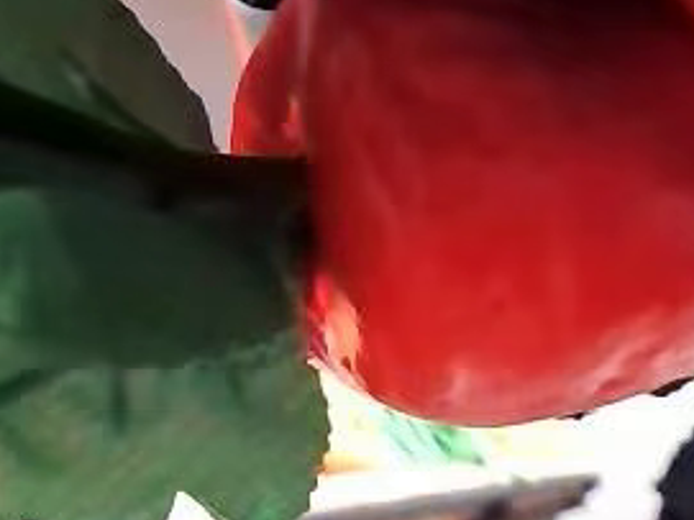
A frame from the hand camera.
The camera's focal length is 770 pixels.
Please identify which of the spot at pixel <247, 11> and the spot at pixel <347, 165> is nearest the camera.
Of the spot at pixel <247, 11> and the spot at pixel <347, 165>, the one in front from the camera's view is the spot at pixel <347, 165>.
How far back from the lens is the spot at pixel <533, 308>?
The range from the camera to the spot at pixel <533, 308> is 0.099 metres.
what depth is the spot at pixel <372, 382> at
Judging by eye, the spot at pixel <372, 382> is 0.117 metres from the camera.
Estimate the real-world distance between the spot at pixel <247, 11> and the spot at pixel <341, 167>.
The vector from the spot at pixel <247, 11> to the spot at pixel <341, 167> has a length of 0.044 metres.
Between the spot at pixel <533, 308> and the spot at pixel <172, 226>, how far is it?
The real-world distance between the spot at pixel <172, 226> and the spot at pixel <533, 308> is approximately 0.055 metres.
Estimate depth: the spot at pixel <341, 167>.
The depth at the spot at pixel <341, 167> is 0.112 metres.
